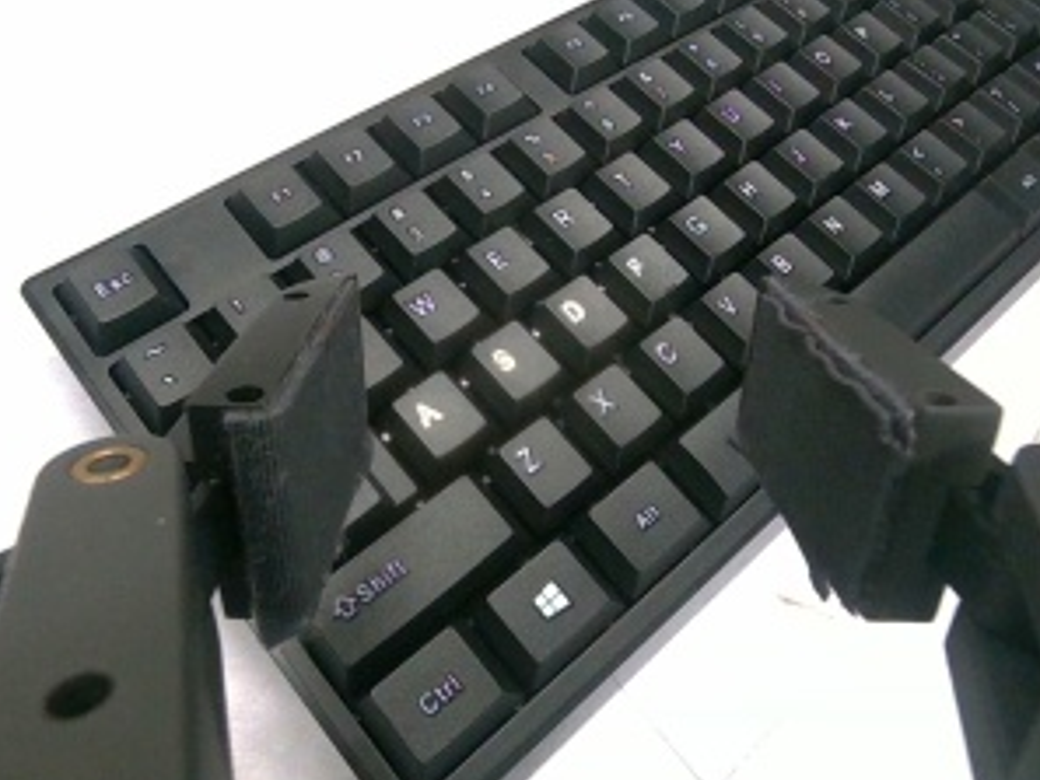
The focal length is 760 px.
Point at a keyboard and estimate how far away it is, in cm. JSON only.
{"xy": [873, 141], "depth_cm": 18.6}
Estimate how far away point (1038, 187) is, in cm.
18.9
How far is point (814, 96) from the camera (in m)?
0.191
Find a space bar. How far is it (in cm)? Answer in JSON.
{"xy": [922, 278], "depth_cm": 17.2}
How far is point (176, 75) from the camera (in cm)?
19.9
